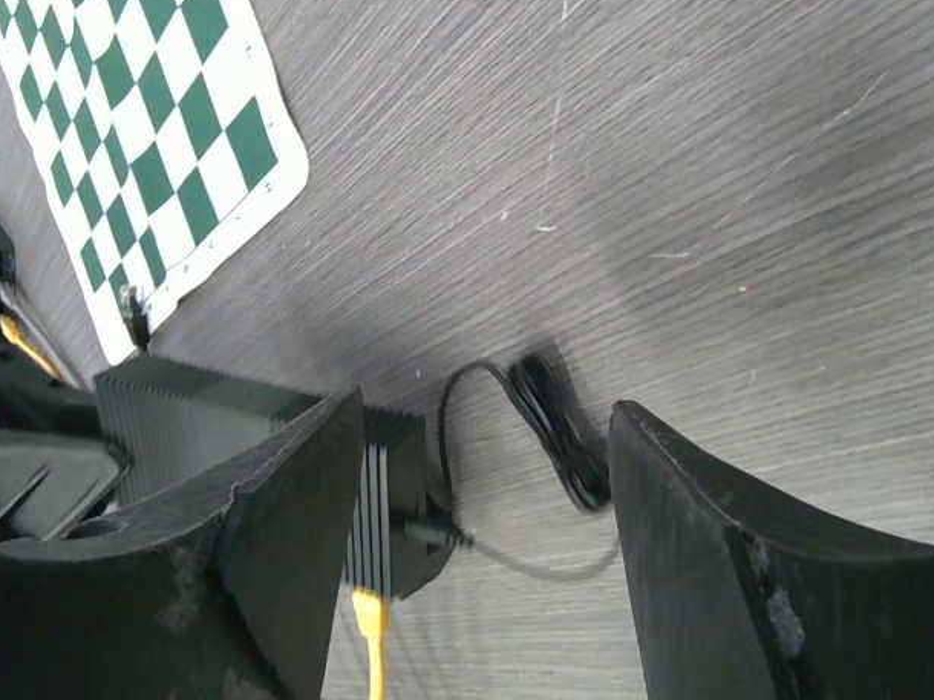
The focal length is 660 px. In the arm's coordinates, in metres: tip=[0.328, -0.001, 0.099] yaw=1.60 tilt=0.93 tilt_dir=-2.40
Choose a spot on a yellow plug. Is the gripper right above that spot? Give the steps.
Yellow plug: pixel (368, 604)
Going straight down, the gripper lands at: (661, 342)
Error right in the image ≈ -0.094 m
Error up in the image ≈ -0.114 m
Image right, in the arm's axes = (cos(yaw), sin(yaw)) = (cos(1.60), sin(1.60)) = (-0.029, 1.000)
Image up, in the arm's axes = (-sin(yaw), cos(yaw)) = (-1.000, -0.029)
Move = error right * image right + error up * image up = -0.094 * (-0.029, 1.000) + (-0.114) * (-1.000, -0.029) = (0.117, -0.091) m
New position = tip + move = (0.328, -0.001) + (0.117, -0.091) = (0.445, -0.092) m
Length of the move = sqrt(0.117^2 + (-0.091)^2) = 0.148 m
Lined up (within 0.02 m)? 0.148 >= 0.02, so no
